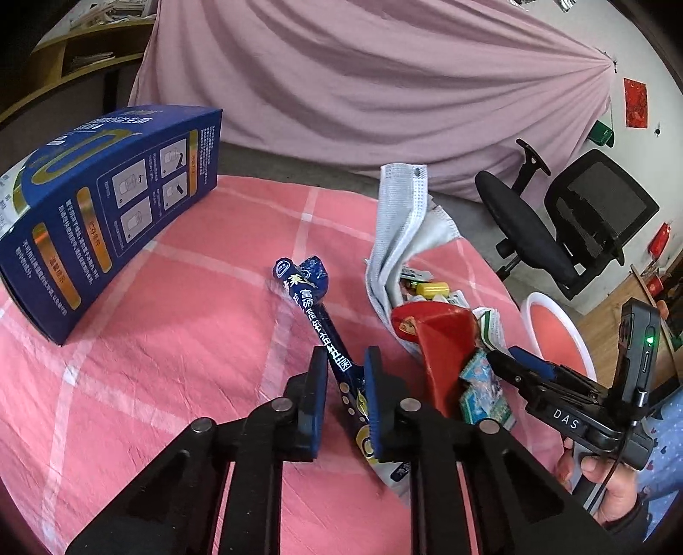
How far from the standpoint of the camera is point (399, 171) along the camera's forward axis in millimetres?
162

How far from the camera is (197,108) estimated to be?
15.3 cm

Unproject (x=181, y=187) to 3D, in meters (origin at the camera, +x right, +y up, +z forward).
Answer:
(-0.117, 0.073, 0.153)

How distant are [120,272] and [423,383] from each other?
21.6 cm

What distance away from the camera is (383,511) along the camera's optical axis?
0.10 meters

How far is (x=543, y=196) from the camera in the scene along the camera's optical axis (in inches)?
35.70

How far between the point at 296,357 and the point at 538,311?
498mm

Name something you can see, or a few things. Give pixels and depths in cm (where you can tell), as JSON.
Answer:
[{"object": "black office chair", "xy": [598, 214]}, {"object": "pink checked tablecloth", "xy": [171, 342], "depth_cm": 11.6}, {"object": "large blue carton", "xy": [103, 214]}, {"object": "grey face mask", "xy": [401, 231], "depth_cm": 17.4}, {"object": "long dark-blue snack wrapper", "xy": [318, 308], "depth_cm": 14.0}, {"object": "red folded packet", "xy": [444, 342], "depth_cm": 13.6}]

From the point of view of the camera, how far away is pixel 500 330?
0.728 feet

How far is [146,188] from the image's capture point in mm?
117

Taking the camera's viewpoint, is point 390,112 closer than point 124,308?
No

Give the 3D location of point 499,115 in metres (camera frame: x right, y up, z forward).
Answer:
(0.620, 0.682, 0.729)

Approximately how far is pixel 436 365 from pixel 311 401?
0.240 ft

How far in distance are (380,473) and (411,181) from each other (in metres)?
0.17

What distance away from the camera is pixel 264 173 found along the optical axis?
1038 mm

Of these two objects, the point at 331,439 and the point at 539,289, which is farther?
the point at 539,289

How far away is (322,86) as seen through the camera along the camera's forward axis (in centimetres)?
69.2

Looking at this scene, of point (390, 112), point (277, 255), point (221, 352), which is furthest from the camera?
point (390, 112)
